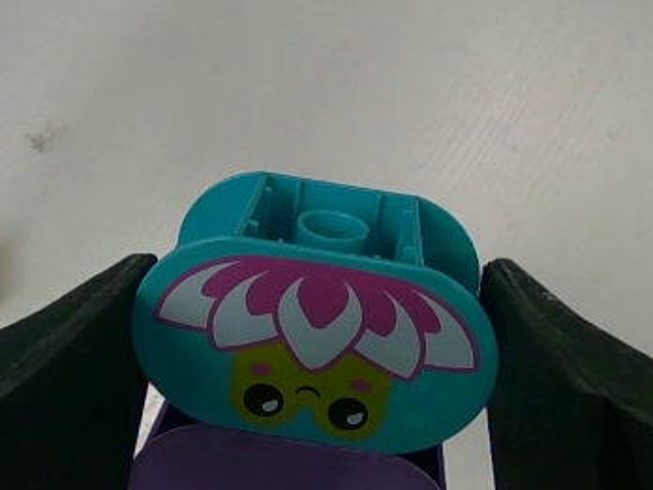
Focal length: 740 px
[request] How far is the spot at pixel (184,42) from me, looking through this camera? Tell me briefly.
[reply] 14.3 inches.
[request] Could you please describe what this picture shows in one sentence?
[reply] Two dark gripper fingers hold a teal, rounded toy brick printed with an upside-down cartoon face and pink and white petals, with a purple object below it and a pale surface behind.
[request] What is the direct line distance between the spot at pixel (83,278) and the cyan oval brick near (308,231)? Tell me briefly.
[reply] Best guess: 9.7 inches.
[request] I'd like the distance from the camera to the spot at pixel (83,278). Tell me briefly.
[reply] Maybe 13.6 inches.
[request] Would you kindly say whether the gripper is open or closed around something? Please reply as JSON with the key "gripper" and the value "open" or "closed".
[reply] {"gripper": "closed"}
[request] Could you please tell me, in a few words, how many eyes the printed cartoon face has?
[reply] Two eyes
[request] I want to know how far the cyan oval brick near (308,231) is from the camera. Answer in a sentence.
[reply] It's 5.0 inches away.
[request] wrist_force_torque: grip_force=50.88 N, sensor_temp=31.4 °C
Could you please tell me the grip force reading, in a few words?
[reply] 50.88 N
